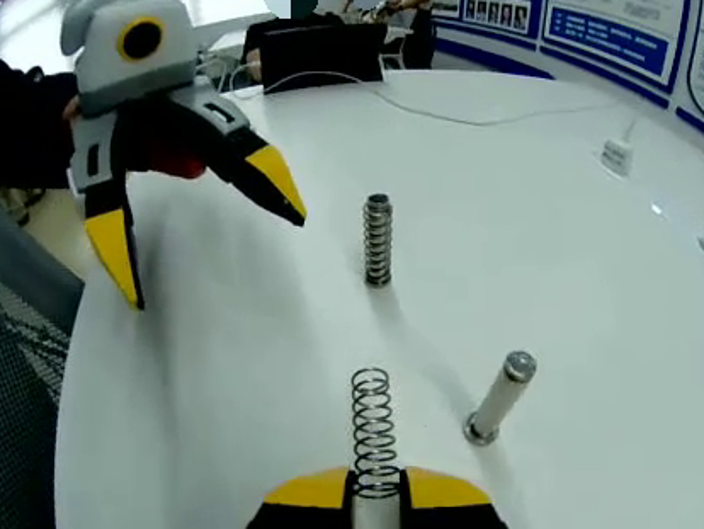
[request] Estimate the true distance between the spring near (x=373, y=420) and the surface at (x=432, y=238). Round it.
[reply] The spring near (x=373, y=420) and the surface at (x=432, y=238) are 0.14 m apart.
[request] If I'm looking through this camera, how far away is the spring near (x=373, y=420)? Round it.
[reply] The camera sees the spring near (x=373, y=420) at a depth of 0.15 m.
[request] What's the length of the vector from the surface at (x=155, y=204) to the surface at (x=206, y=300)? Round it.
[reply] The actual distance between the surface at (x=155, y=204) and the surface at (x=206, y=300) is close to 0.17 m.
[request] Of the surface at (x=357, y=80) and the bare pin near (x=499, y=395), which one is farther from the camera?
[reply] Seen from the camera, of the bare pin near (x=499, y=395) and the surface at (x=357, y=80) the further one is the surface at (x=357, y=80).
